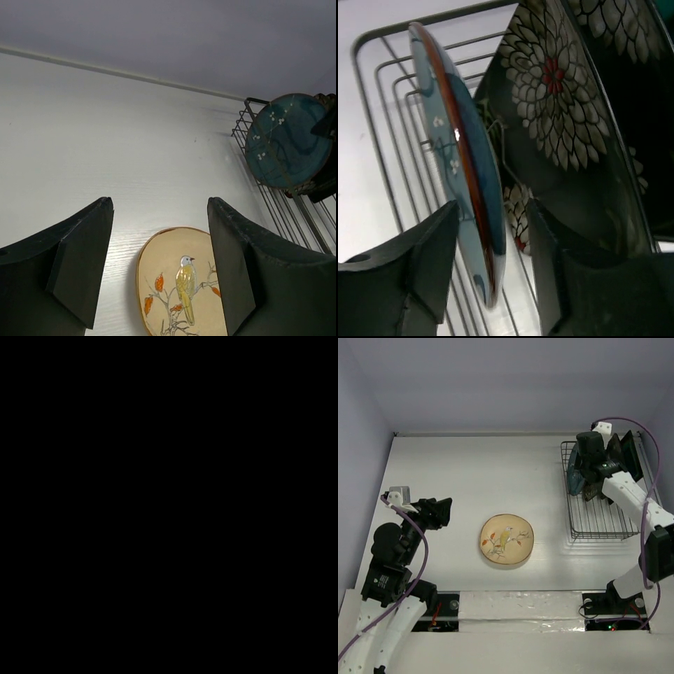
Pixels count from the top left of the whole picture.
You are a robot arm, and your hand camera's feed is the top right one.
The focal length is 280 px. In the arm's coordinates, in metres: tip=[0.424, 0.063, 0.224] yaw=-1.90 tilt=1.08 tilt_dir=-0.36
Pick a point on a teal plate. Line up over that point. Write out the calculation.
Teal plate: at (460, 154)
Spot straight below the gripper: (492, 205)
Gap right in the image ~ -0.015 m
Gap up in the image ~ 0.019 m
Image right, in the arm's axes = (cos(yaw), sin(yaw)) = (cos(-1.90), sin(-1.90)) = (-0.323, -0.946)
Image up, in the arm's axes = (-sin(yaw), cos(yaw)) = (0.946, -0.323)
Move = gap right * image right + gap up * image up = -0.015 * (-0.323, -0.946) + 0.019 * (0.946, -0.323) = (0.023, 0.008) m
Target = tip + move = (0.424, 0.063) + (0.023, 0.008) = (0.447, 0.071) m
Distance to move = sqrt(0.023**2 + 0.008**2) = 0.024 m
Lined up before the move (within 0.02 m)? 0.024 >= 0.02, so no
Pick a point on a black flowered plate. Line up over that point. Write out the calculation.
Black flowered plate: at (557, 91)
Spot straight below the gripper: (492, 205)
Gap right in the image ~ 0.046 m
Gap up in the image ~ 0.084 m
Image right, in the arm's axes = (cos(yaw), sin(yaw)) = (cos(-1.90), sin(-1.90)) = (-0.323, -0.946)
Image up, in the arm's axes = (-sin(yaw), cos(yaw)) = (0.946, -0.323)
Move = gap right * image right + gap up * image up = 0.046 * (-0.323, -0.946) + 0.084 * (0.946, -0.323) = (0.065, -0.071) m
Target = tip + move = (0.424, 0.063) + (0.065, -0.071) = (0.489, -0.008) m
Distance to move = sqrt(0.065**2 + (-0.071)**2) = 0.096 m
Lined up before the move (within 0.02 m)? 0.096 >= 0.02, so no
